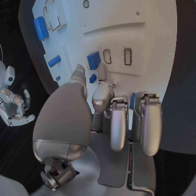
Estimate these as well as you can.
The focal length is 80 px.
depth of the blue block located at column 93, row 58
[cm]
Its depth is about 12.0 cm.

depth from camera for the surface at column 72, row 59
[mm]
About 189 mm from the camera.

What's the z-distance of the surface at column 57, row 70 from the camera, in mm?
That's 238 mm.

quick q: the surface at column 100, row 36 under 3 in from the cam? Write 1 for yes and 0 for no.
0

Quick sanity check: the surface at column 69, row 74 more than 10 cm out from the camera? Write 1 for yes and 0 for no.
1

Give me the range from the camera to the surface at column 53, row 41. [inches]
7.3 in.

